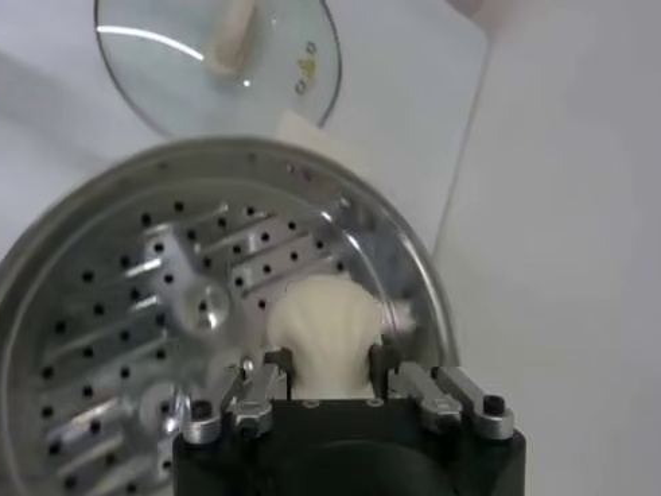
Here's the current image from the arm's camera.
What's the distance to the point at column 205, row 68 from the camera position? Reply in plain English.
Looks like 50.3 cm.
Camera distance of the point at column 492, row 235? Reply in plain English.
I'd estimate 53.4 cm.
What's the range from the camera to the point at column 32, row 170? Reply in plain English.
Maybe 41.5 cm.
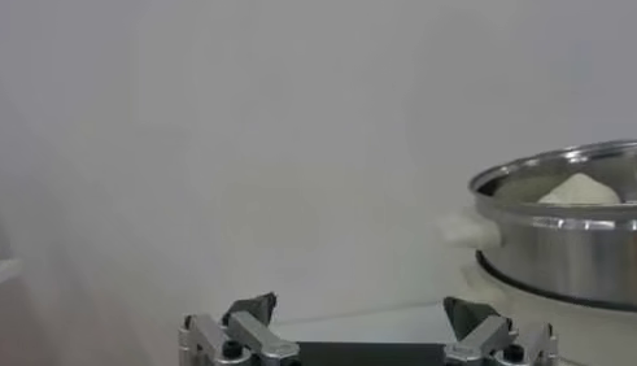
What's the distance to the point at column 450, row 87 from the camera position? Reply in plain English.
Looks like 60.1 cm.
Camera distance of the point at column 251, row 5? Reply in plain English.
I'd estimate 62.6 cm.
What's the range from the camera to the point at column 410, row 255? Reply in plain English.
Maybe 65.1 cm.
